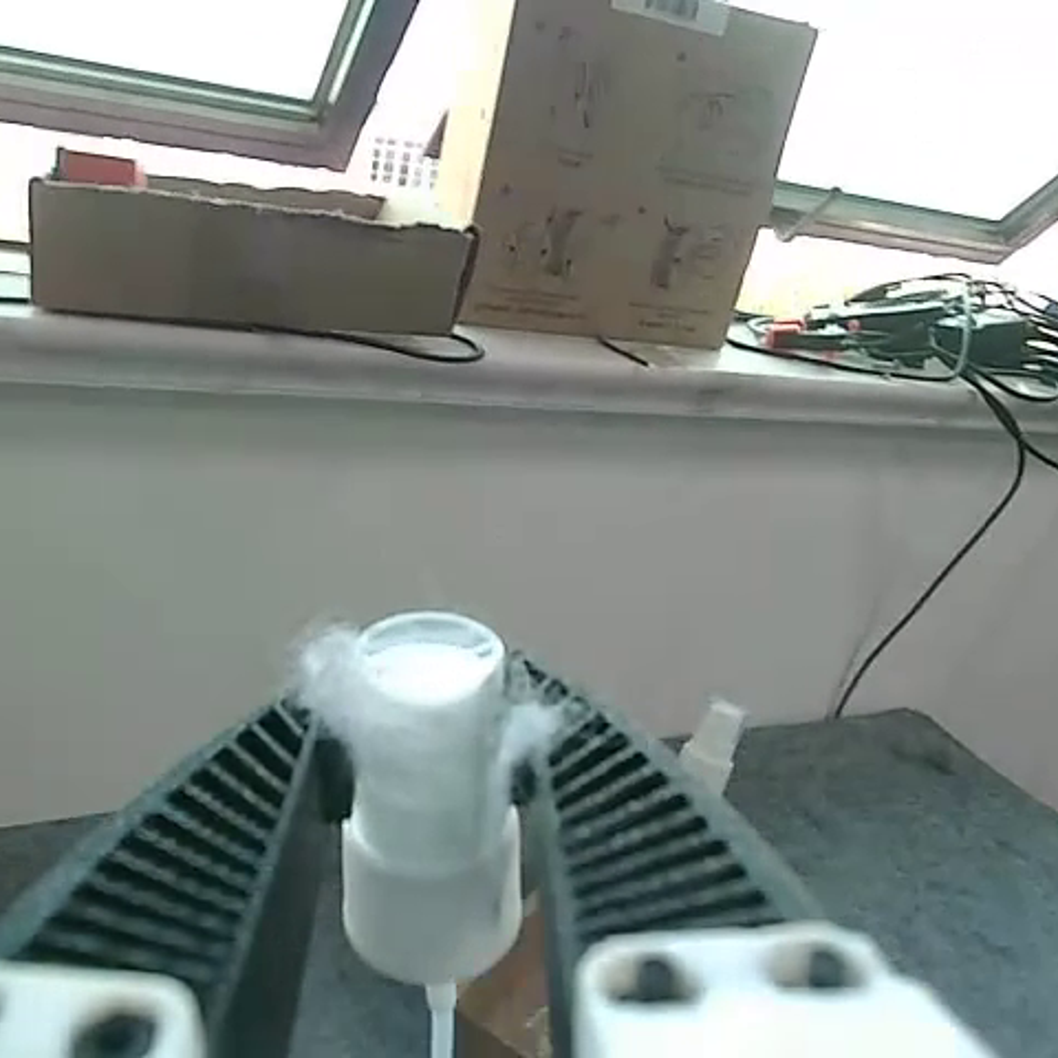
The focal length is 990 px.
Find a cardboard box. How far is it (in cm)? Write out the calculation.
Position in the image: (188, 252)
Opposite edges: (32, 239), (467, 273)
Size in pixels = √((467 − 32)² + (273 − 239)²) = 436 px
Physical size ≈ 17.5 cm
Depth = focal length × physical size ÷ size in pixels = 990 × 17.5 ÷ 436 = 39.7 cm
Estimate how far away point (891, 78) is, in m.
0.757
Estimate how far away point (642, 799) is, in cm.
10.0
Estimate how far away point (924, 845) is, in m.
0.632
